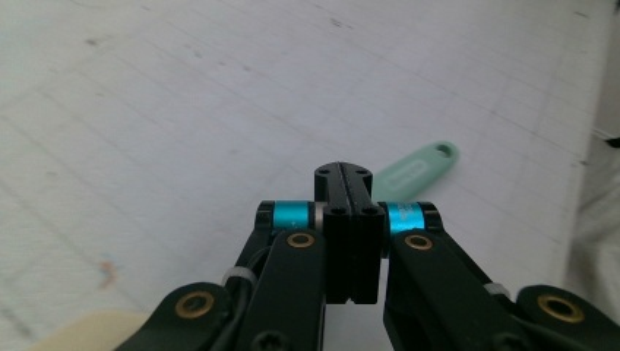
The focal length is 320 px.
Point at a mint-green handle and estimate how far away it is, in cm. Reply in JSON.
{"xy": [407, 176], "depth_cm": 14.0}
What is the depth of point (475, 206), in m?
0.146
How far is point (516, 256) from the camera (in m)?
0.135
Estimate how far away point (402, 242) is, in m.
0.070
